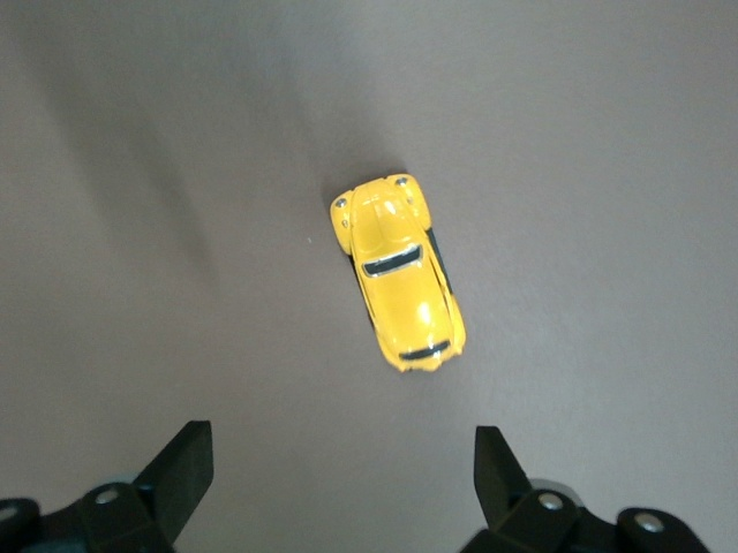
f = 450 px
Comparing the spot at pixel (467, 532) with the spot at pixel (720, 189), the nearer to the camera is the spot at pixel (720, 189).
